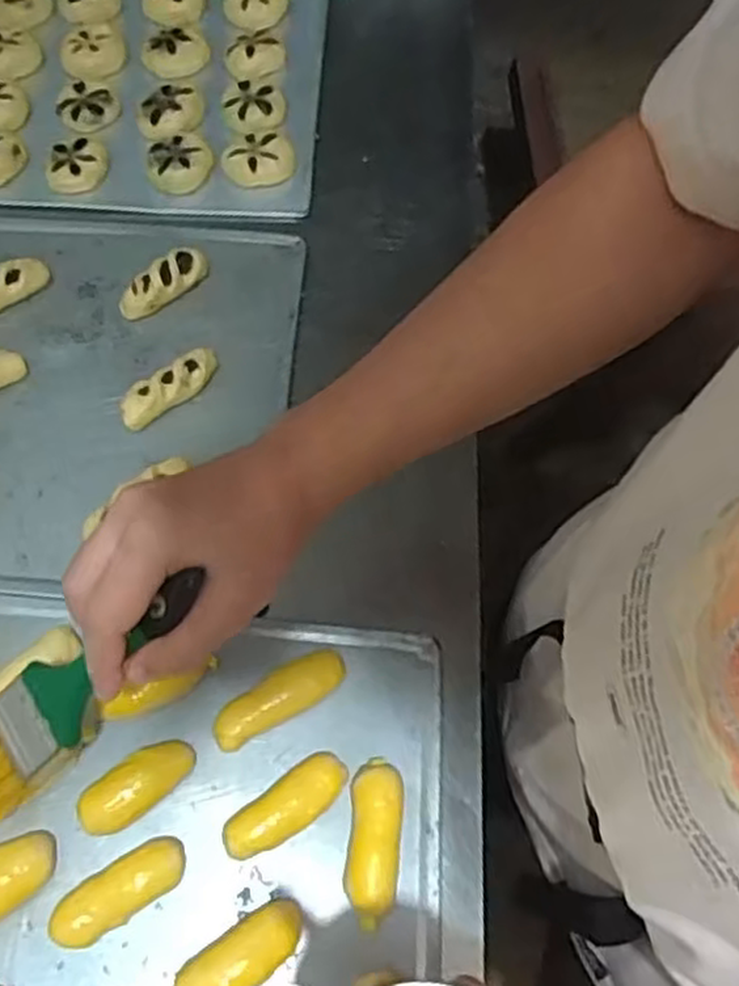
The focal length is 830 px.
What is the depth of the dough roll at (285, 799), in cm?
46.8
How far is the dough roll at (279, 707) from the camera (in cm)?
49.6
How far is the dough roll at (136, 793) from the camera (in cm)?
47.0
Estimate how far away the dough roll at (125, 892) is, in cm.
45.0
